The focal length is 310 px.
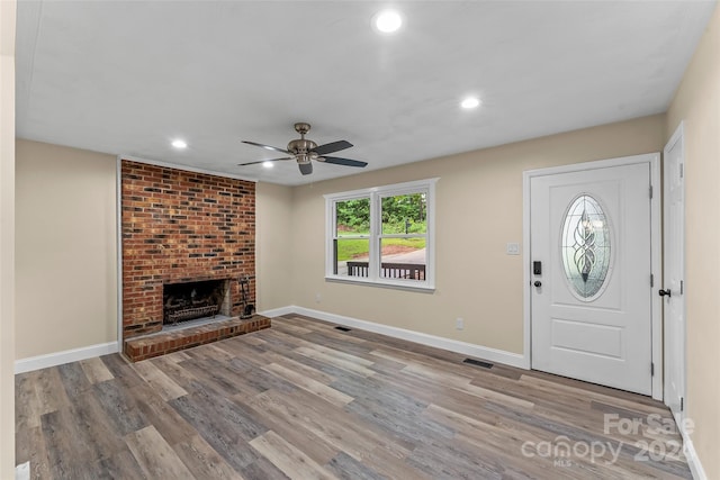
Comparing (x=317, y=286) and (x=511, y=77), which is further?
(x=317, y=286)

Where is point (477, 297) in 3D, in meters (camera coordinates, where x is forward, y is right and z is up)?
(3.79, 1.42, -0.69)

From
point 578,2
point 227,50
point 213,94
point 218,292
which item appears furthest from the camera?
point 218,292

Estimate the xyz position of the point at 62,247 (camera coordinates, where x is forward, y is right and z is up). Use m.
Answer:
(3.62, -3.43, -0.09)

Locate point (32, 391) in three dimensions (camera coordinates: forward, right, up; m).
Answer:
(2.93, -3.06, -1.42)

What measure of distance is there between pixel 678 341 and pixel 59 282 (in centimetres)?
596

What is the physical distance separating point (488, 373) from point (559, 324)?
887 mm

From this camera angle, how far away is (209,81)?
219 cm

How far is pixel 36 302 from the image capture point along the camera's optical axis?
11.4ft

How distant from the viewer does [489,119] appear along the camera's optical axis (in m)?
2.87

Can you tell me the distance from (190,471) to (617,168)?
417 centimetres

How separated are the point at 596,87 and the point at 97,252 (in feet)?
17.6

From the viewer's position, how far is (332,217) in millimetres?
5570

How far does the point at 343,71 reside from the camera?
81.5 inches

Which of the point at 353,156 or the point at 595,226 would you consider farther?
the point at 353,156

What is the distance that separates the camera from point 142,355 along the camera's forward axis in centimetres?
370

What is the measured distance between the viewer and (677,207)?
2352 mm

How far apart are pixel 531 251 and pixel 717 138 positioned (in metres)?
1.95

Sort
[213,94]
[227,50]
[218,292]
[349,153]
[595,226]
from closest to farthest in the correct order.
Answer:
[227,50] → [213,94] → [595,226] → [349,153] → [218,292]

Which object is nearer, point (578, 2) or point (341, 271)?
point (578, 2)

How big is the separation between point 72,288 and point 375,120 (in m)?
3.98

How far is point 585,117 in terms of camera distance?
2.81 m

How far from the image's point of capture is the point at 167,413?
8.47ft
